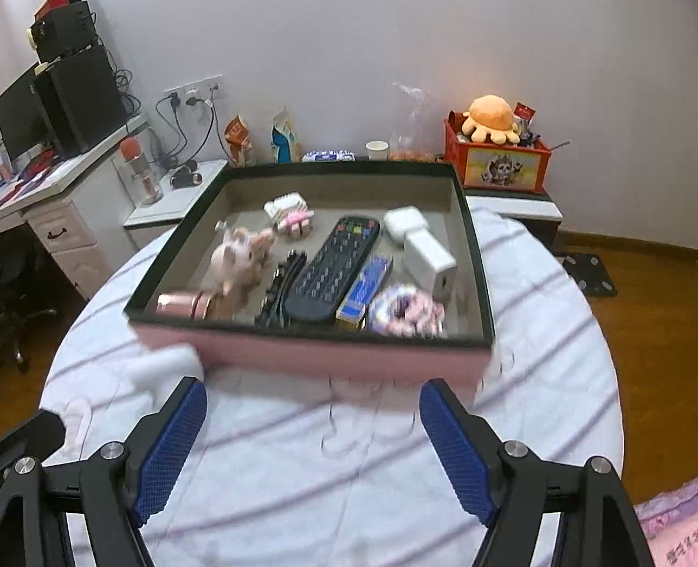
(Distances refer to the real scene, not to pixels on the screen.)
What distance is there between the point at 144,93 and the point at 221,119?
36.4cm

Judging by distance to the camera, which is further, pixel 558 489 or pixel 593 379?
pixel 593 379

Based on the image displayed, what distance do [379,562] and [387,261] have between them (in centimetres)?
24.1

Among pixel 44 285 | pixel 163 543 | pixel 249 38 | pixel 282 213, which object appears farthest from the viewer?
pixel 44 285

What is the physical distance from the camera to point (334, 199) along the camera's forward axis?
15.56 inches

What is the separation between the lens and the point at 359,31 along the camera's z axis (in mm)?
855

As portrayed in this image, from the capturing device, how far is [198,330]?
0.730 feet

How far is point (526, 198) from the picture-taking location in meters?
0.956

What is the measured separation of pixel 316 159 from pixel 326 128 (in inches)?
4.93

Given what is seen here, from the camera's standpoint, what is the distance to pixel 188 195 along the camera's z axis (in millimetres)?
1033

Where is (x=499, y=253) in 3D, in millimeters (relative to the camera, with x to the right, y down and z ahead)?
(157, -31, 321)

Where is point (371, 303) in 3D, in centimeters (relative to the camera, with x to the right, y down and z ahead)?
(1.8, 1.6, 27.4)

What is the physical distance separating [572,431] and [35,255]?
2.248m

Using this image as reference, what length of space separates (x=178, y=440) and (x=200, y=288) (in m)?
0.261

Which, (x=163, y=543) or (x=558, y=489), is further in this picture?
(x=163, y=543)

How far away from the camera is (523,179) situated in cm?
94.8

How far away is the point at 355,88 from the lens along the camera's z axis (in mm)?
1000

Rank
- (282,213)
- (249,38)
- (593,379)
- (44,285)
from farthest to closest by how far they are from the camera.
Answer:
1. (44,285)
2. (249,38)
3. (282,213)
4. (593,379)

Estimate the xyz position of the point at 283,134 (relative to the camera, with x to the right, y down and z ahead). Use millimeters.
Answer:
(-206, -493, 1012)

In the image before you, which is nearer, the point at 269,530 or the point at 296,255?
the point at 269,530

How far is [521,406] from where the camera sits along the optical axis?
0.211 m

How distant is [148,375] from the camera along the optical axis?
19.5 centimetres

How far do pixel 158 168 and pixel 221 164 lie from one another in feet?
0.930
